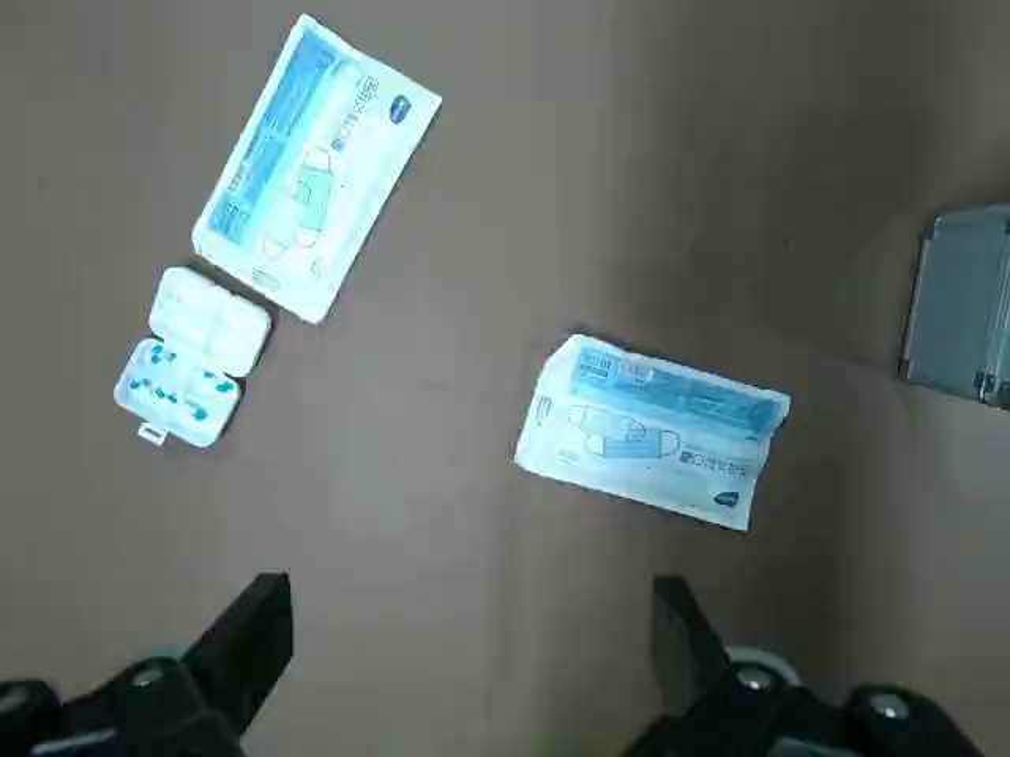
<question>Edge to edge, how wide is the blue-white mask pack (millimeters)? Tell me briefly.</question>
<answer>142 millimetres, roughly.</answer>
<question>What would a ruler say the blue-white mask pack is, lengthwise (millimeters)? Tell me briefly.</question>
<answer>Roughly 242 millimetres at its longest.</answer>
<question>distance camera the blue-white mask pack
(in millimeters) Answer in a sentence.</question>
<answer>The camera is 597 millimetres from the blue-white mask pack.</answer>
